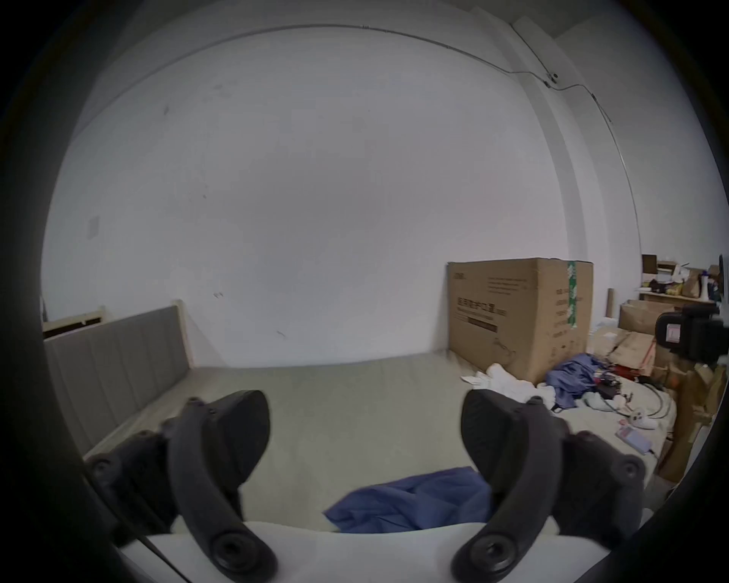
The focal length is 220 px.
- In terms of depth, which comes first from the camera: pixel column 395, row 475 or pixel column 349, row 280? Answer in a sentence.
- From the camera's viewpoint, the closer of pixel column 395, row 475 and pixel column 349, row 280 is pixel column 395, row 475.
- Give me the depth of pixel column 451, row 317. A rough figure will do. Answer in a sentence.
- The distance between the lens and pixel column 451, row 317 is 116 cm.
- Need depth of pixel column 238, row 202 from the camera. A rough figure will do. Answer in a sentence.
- Pixel column 238, row 202 has a depth from the camera of 95 cm.
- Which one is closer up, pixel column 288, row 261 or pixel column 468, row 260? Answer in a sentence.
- Between pixel column 468, row 260 and pixel column 288, row 261, the nearer to the camera turns out to be pixel column 288, row 261.
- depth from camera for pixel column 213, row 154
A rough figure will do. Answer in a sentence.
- Along the camera's viewing axis, pixel column 213, row 154 is 88 cm out.
